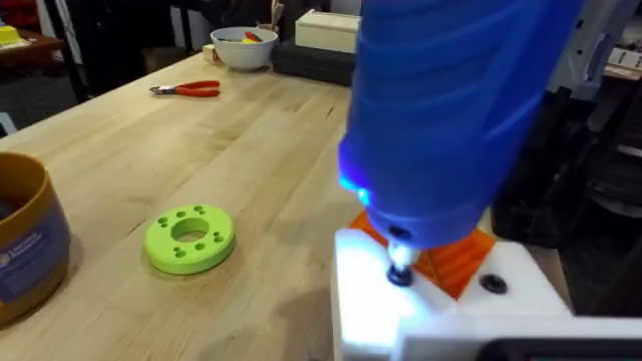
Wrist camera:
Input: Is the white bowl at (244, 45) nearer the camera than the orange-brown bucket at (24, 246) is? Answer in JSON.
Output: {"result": false}
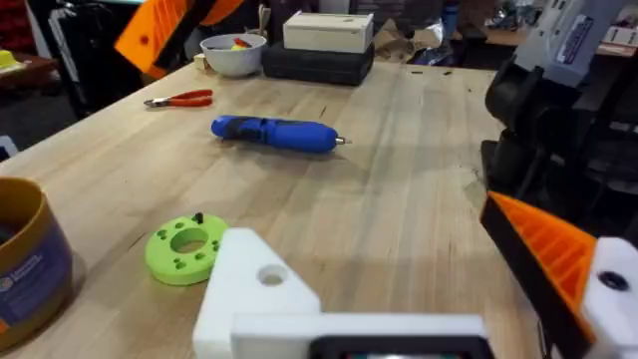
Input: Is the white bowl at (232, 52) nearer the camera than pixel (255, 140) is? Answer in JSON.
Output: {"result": false}
